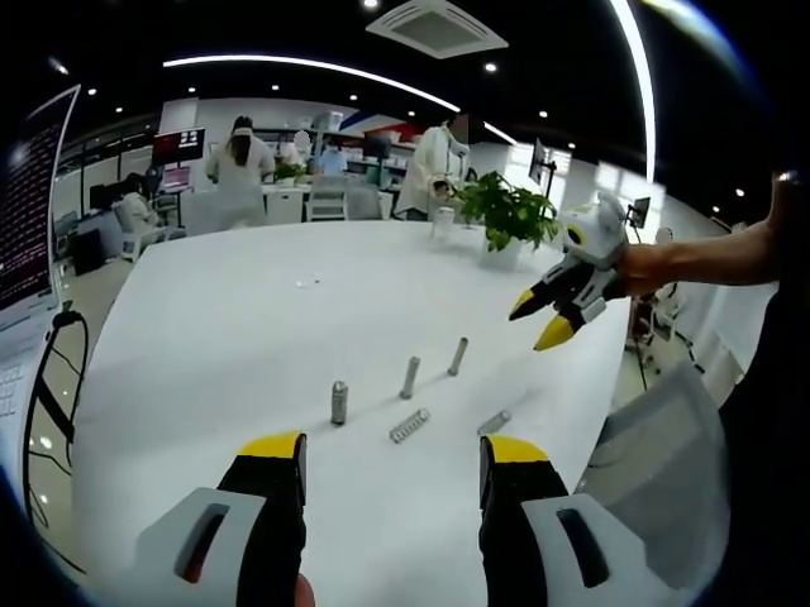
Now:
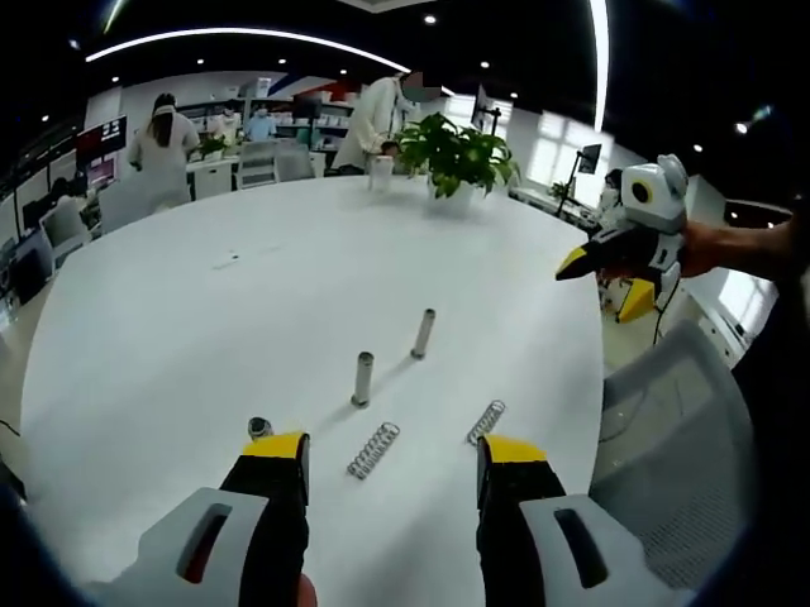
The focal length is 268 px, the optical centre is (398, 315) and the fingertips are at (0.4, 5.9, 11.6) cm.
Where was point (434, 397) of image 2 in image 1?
[459, 401]
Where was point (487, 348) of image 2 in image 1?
[507, 375]
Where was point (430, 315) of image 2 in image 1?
[464, 342]
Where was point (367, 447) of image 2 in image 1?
[406, 422]
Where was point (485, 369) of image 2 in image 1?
[501, 389]
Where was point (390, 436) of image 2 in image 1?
[422, 418]
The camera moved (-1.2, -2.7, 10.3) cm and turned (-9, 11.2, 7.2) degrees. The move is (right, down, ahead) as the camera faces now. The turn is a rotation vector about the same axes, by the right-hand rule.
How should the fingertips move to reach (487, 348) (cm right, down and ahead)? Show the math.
Match in image 1: (507, 375)
Lens distortion: too large to triangulate
Depth ≈ 31.3 cm
Right of the camera ≈ 10.9 cm
Down from the camera ≈ 4.0 cm
Offset = (right, down, depth) − fingertips = (10.9, 4.0, 31.3) − (0.4, 5.9, 11.6) = (10.5, -1.9, 19.7) cm
Would closing now pinch that exact spot? no
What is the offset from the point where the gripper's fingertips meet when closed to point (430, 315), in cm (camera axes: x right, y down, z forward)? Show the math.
Match in image 1: (464, 342)
Lens distortion: too large to triangulate
Depth ≈ 25.0 cm
Right of the camera = (x − centre x) × depth / focal length = (430 − 398) × 25.0 / 268 = 3.0 cm
Down from the camera = (y − centre y) × depth / focal length = (315 − 315) × 25.0 / 268 = 0.0 cm
Offset = (right, down, depth) − fingertips = (3.0, 0.0, 25.0) − (0.4, 5.9, 11.6) = (2.6, -5.9, 13.4) cm
Would closing now pinch that exact spot? no
